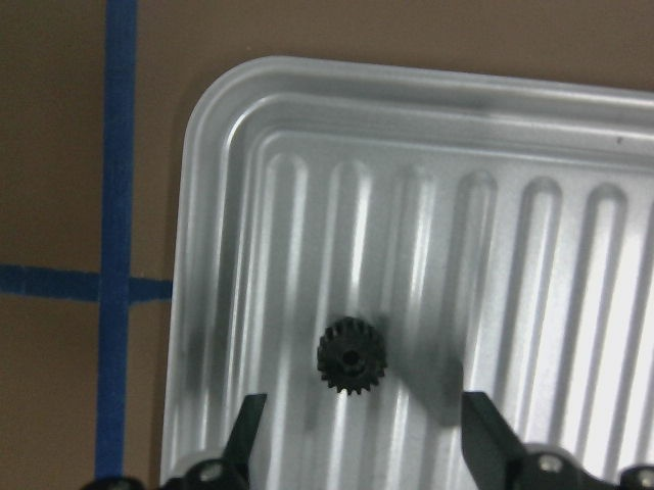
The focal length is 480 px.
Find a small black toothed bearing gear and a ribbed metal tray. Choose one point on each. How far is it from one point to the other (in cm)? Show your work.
Small black toothed bearing gear: at (351, 349), depth ≈ 14.5 cm
Ribbed metal tray: at (468, 213), depth ≈ 15.1 cm
Gap across the image ≈ 5.6 cm
Depth gap = 15.1 - 14.5 = 0.6 cm
Distance = √(gap across the image² + depth gap²) = √(5.6² + 0.6²) = 5.6 cm
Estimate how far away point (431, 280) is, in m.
0.153
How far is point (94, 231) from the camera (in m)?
0.157
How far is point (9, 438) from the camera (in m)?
0.165
